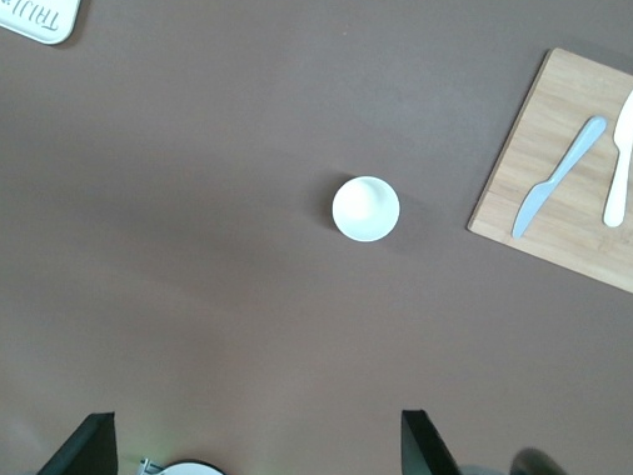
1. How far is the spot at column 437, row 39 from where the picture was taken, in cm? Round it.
60 cm.
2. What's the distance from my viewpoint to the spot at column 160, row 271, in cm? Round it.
68 cm.
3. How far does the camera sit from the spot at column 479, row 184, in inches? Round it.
25 in.
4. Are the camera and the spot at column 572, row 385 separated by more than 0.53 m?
Yep.
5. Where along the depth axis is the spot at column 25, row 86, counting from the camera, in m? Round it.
0.63 m.
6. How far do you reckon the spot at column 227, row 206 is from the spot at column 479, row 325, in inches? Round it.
15 in.
